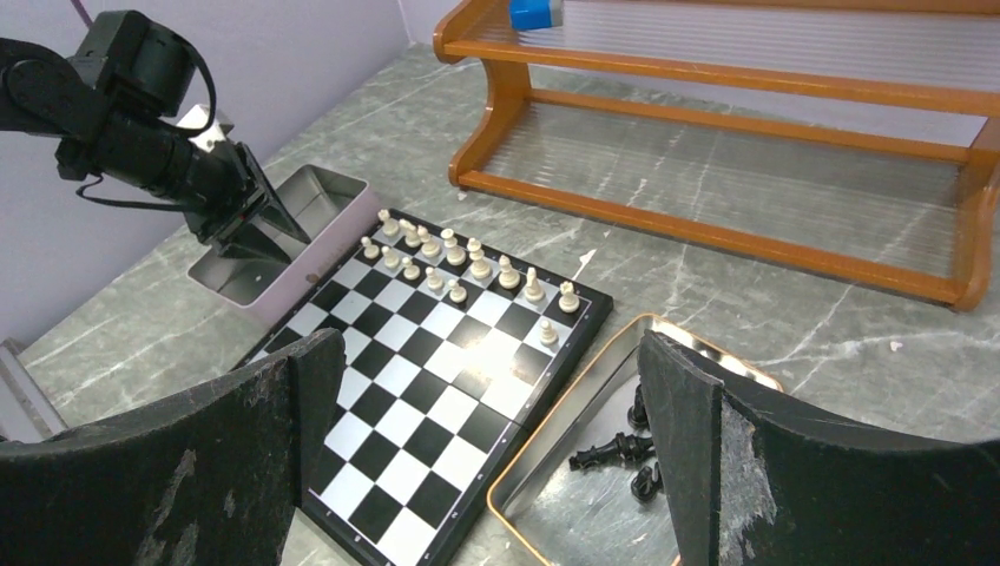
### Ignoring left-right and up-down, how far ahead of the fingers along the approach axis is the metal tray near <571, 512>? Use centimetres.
Still 2.8cm.

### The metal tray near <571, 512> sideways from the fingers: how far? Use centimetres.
5.0cm to the right or so.

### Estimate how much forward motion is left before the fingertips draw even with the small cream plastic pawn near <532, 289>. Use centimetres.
Still 20.9cm.

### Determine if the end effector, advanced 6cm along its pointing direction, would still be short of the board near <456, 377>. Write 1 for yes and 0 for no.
1

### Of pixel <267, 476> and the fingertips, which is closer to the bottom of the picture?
Pixel <267, 476> is closer to the bottom edge than the fingertips.

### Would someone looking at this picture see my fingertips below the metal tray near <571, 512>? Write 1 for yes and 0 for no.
0.

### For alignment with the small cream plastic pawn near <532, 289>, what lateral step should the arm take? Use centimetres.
My estimate is 2.6cm to the right.

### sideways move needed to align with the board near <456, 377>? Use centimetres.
Approximately 3.9cm to the left.

